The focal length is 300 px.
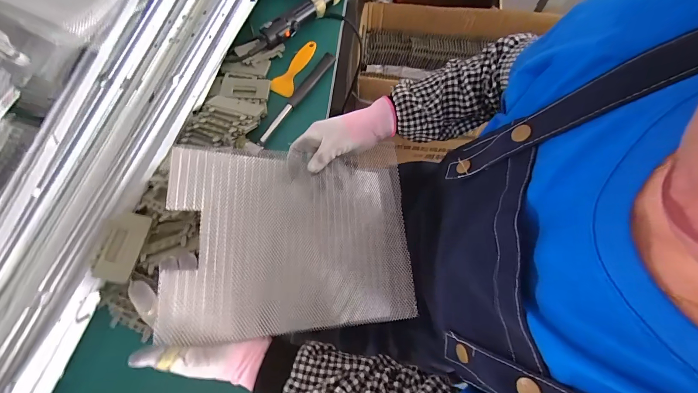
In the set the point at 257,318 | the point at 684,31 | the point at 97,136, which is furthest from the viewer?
the point at 97,136

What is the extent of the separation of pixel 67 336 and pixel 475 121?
65.3cm

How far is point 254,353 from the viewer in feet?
1.214

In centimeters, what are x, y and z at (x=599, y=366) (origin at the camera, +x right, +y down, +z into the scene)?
(14.5, 9.8, 17.3)

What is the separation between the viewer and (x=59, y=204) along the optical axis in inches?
16.34

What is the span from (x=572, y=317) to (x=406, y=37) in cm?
77.9

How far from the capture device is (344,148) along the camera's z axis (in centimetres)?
44.2

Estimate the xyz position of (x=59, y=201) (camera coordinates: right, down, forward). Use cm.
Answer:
(-40.0, 0.6, 41.5)

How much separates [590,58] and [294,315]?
40.0cm

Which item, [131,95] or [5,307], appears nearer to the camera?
[5,307]

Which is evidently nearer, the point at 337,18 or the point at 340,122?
the point at 340,122

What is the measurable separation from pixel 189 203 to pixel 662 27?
468 mm

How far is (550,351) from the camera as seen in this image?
7.86 inches

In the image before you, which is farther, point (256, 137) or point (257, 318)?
point (256, 137)

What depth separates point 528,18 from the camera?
2.466ft

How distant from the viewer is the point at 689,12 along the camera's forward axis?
0.599 ft

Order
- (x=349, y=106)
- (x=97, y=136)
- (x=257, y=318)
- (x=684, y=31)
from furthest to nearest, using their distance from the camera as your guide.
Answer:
(x=349, y=106) → (x=97, y=136) → (x=257, y=318) → (x=684, y=31)

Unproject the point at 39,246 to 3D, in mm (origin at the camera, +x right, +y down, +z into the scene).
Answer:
(-407, 66, 395)

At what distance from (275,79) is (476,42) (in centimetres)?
54.2

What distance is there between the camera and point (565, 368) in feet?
0.628

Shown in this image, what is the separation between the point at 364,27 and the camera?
804 mm

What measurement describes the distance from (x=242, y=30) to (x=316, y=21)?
14.5cm

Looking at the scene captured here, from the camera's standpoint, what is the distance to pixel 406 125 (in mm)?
441
